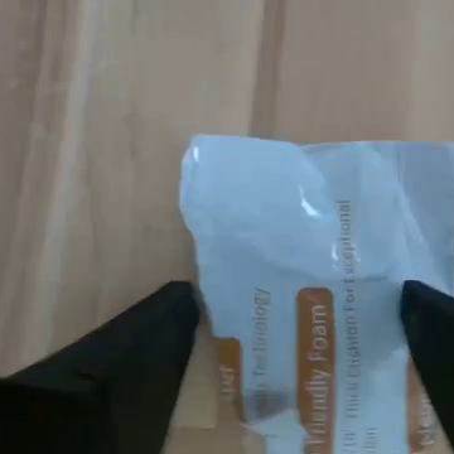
claw alignment to the flat white wrapper at <329, 290> (millimetres; use signs: + is left and down) ... (-6, -9)
